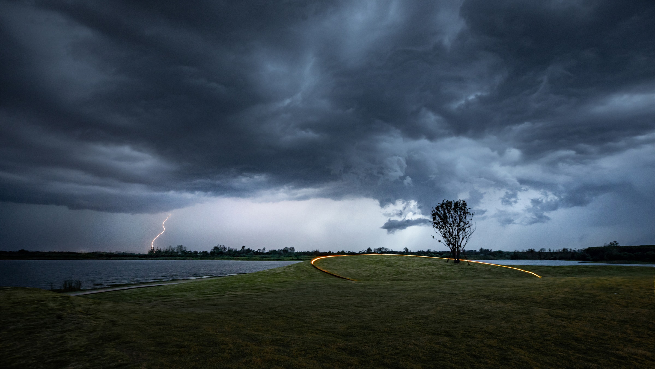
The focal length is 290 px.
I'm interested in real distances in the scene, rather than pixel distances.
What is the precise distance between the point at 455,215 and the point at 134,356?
33.8 meters

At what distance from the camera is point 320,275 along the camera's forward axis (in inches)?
1093

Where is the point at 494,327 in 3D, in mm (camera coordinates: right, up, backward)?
(4535, -3876, -7891)

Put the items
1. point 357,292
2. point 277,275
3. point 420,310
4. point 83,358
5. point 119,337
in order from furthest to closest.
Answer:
1. point 277,275
2. point 357,292
3. point 420,310
4. point 119,337
5. point 83,358

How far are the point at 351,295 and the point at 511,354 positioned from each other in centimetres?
957

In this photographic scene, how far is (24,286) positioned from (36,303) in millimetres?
53536

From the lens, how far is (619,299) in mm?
10672

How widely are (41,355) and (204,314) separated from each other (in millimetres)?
4837

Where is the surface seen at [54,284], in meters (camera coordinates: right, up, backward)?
(-41.78, -15.29, -44.59)

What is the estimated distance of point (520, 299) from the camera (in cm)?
1139

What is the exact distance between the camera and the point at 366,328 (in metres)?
8.09

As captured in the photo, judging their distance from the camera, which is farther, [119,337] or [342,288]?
[342,288]

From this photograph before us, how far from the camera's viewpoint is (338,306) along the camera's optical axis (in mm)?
11602

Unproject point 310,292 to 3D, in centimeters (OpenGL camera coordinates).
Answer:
(-98, -627, -1694)

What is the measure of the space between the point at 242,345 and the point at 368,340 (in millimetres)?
2965

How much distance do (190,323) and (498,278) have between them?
24.2m

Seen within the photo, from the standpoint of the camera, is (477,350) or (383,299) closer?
(477,350)

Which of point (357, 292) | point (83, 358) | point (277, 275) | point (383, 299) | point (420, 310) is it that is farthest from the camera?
point (277, 275)

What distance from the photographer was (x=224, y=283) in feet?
73.6

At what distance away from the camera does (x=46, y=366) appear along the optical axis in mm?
5375

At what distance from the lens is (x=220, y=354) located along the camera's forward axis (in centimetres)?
605

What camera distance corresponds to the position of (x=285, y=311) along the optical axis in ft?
35.9

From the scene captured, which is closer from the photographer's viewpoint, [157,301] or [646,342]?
[646,342]
